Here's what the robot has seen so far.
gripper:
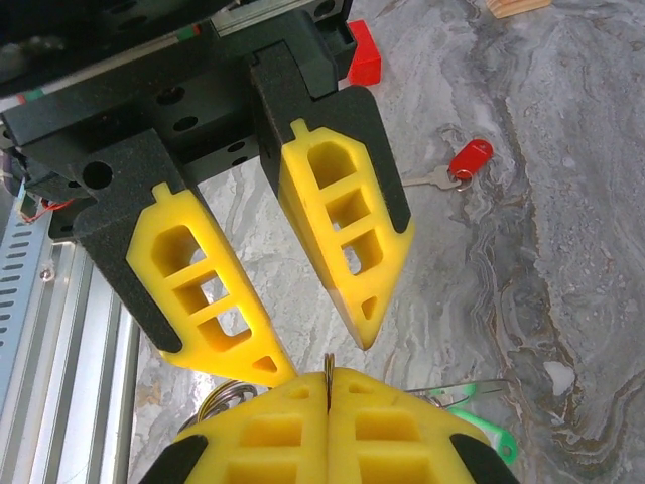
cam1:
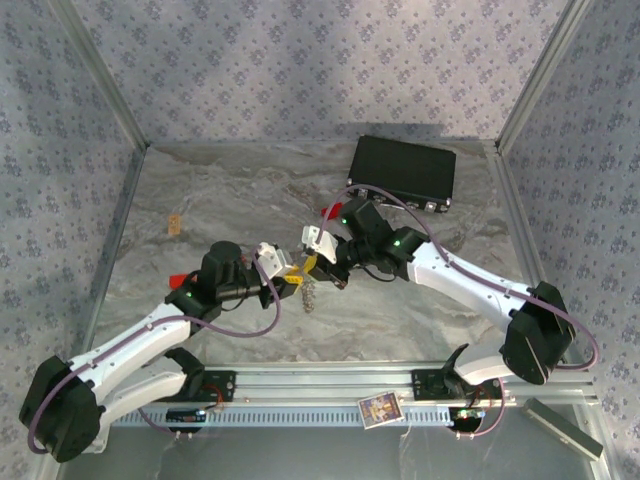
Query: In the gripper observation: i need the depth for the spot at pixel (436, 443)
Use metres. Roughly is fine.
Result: roughly 0.06 m
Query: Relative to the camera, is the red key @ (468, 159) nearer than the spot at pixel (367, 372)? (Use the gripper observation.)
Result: no
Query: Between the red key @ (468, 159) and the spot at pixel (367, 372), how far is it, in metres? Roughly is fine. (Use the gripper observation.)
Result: roughly 0.20 m
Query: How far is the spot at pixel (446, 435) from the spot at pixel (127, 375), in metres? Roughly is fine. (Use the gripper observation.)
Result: roughly 0.29 m
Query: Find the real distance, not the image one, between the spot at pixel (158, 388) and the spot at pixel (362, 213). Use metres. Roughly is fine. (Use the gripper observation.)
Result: roughly 0.24 m
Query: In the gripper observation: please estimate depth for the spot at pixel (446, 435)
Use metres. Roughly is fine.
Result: roughly 0.06 m
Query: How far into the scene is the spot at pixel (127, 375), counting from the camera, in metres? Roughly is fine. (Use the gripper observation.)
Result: roughly 0.29 m
